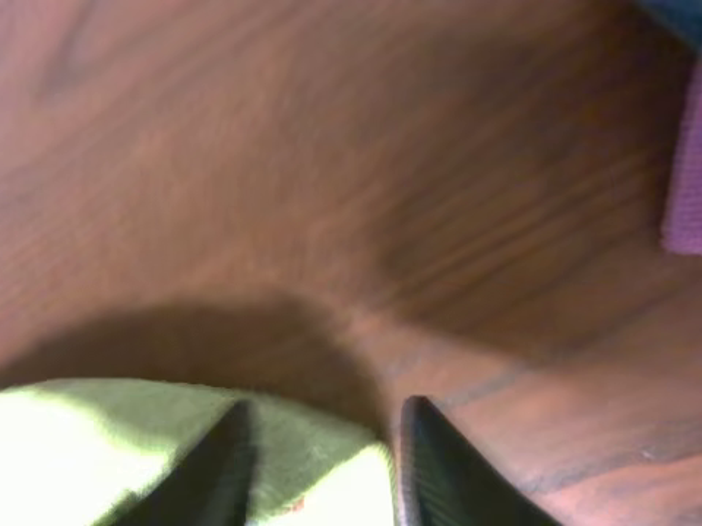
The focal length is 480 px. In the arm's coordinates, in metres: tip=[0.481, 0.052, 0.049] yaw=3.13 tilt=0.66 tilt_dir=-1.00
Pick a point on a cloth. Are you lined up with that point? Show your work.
Cloth: pixel (43, 453)
Where the gripper would land, going straight down: (396, 392)
Gap right in the picture ≈ -0.147 m
Gap up in the picture ≈ -0.034 m
Picture right, in the arm's axes = (cos(yaw), sin(yaw)) = (cos(3.13), sin(3.13)) = (-1.000, 0.012)
Picture up, in the arm's axes = (-sin(yaw), cos(yaw)) = (-0.012, -1.000)
Move = gap right · picture right + gap up · picture up = -0.147 · (-1.000, 0.012) + (-0.034) · (-0.012, -1.000) = (0.147, 0.032) m
New position = tip + move = (0.481, 0.052) + (0.147, 0.032) = (0.628, 0.084) m
Length of the move = √(0.147² + 0.032²) = 0.150 m
Lined up (within 0.02 m)? 0.150 ≥ 0.02, so no
